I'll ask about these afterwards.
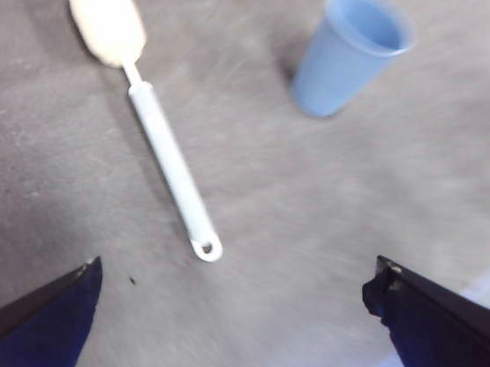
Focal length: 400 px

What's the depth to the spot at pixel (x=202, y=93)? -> ~0.401 m.
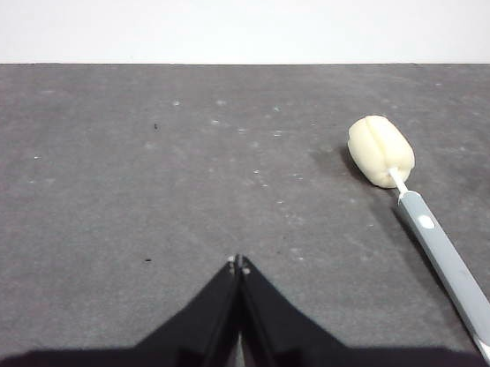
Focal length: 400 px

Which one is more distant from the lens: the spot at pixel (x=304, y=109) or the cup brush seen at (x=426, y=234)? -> The spot at pixel (x=304, y=109).
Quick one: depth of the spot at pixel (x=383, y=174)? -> ~0.395 m.
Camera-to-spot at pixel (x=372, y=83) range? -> ~0.689 m.
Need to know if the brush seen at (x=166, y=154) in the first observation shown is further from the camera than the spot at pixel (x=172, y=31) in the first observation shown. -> No.
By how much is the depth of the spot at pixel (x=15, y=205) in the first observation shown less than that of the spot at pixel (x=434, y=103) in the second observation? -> 0.337 m.
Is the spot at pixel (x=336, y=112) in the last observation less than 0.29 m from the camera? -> No.
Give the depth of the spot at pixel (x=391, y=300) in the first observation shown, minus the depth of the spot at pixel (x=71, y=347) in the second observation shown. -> -0.135 m.
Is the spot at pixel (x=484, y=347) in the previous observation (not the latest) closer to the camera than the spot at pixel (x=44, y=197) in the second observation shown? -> Yes.
